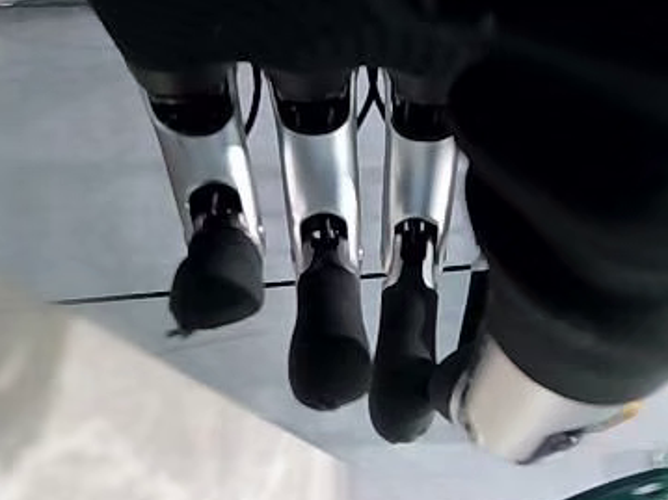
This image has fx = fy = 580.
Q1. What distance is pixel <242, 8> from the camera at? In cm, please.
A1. approximately 6.6 cm

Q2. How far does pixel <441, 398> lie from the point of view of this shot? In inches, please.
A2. approximately 4.2 in

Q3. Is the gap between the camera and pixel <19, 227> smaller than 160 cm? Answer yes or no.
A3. yes

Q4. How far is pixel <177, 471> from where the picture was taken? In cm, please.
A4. approximately 20.9 cm

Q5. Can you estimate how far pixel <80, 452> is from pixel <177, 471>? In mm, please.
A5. approximately 59 mm

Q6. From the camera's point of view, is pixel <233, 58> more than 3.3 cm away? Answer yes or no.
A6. yes

